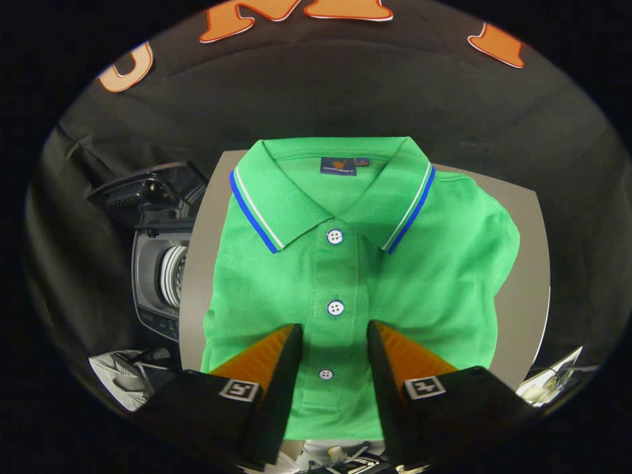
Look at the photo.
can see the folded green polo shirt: yes
